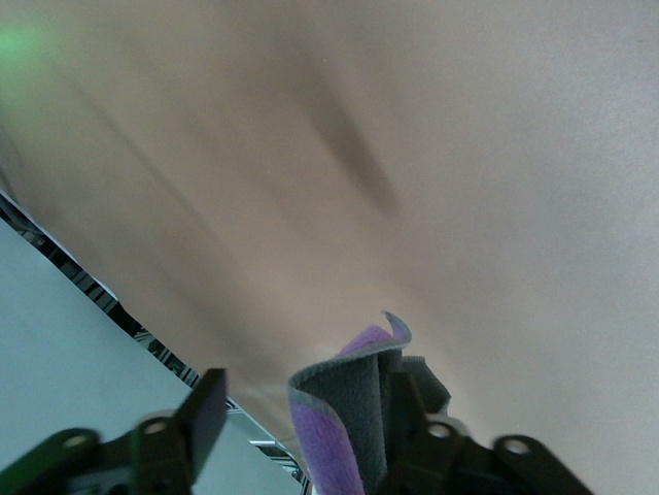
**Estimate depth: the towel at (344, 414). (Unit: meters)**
0.157

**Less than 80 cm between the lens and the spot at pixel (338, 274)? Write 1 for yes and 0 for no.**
1

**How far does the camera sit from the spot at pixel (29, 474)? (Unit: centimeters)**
9.2

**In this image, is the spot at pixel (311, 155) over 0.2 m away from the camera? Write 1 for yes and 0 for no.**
1

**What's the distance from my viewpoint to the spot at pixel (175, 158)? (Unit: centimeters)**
44.2

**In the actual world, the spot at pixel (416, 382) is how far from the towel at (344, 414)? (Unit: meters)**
0.044

